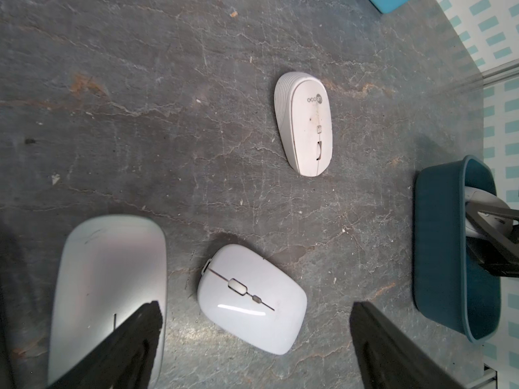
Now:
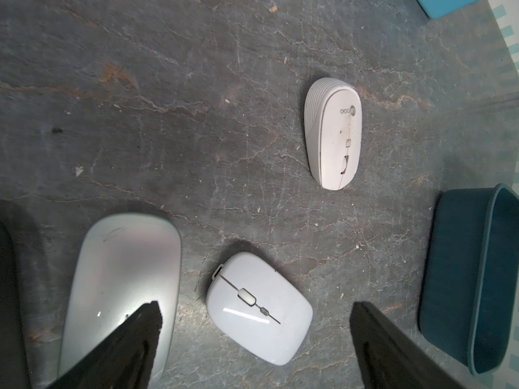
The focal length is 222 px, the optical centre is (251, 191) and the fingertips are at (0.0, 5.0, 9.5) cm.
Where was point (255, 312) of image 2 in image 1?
[248, 302]
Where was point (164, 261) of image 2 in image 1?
[150, 261]
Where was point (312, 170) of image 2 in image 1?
[290, 159]
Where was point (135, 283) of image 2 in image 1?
[121, 284]
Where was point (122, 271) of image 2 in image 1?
[108, 274]
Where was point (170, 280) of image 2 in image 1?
[157, 280]
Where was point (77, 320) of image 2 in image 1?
[63, 329]
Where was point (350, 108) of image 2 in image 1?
[316, 96]
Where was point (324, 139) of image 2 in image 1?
[295, 127]
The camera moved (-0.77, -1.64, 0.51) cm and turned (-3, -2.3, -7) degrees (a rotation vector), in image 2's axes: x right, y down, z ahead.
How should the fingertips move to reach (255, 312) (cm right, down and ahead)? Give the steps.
Same point in image 1: (248, 302)
Lens distortion: small
Without the rotation = (248, 302) rotated by (3, 2.3, 7) degrees = (244, 287)
Shift in y = 287 − 312 = -25 px
Pixels from centre = 287 − 191 = 96 px
Depth = (focal length × move down − pixels from centre × move ahead) ÷ shift = (222 × (-1.64) − 96 × 0.51) ÷ (-25) = (-364.08 − 48.96) ÷ (-25) = -413.04 ÷ (-25) = 16.5 cm
Right of the camera ≈ 0.3 cm
Down from the camera ≈ 8.4 cm
Offset = (right, down, depth) − fingertips = (0.3, 8.4, 16.5) − (0.0, 5.0, 9.5) = (0.3, 3.4, 7.0) cm
Between the fingers? no
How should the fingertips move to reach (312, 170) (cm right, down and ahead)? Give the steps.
Same point in image 1: (290, 159)
Lens distortion: small, but non-square pixels can throw off triangulation
Estimated depth ≈ 21.2 cm
Right of the camera = (x − centre x) × depth ÷ focal length = (312 − 251) × 21.2 ÷ 222 = 5.8 cm
Down from the camera = (y − centre y) × depth ÷ focal length = (170 − 191) × 21.2 ÷ 222 = -2.0 cm
Offset = (right, down, depth) − fingertips = (5.8, -2.0, 21.2) − (0.0, 5.0, 9.5) = (5.8, -7.0, 11.7) cm
Between the fingers? no
